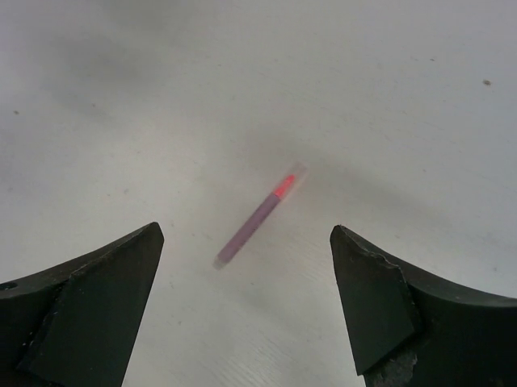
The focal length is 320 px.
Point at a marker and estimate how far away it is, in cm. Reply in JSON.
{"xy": [299, 171], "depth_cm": 30.6}
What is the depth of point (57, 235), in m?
0.32
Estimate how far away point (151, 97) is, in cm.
36.4
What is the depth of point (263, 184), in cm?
30.7
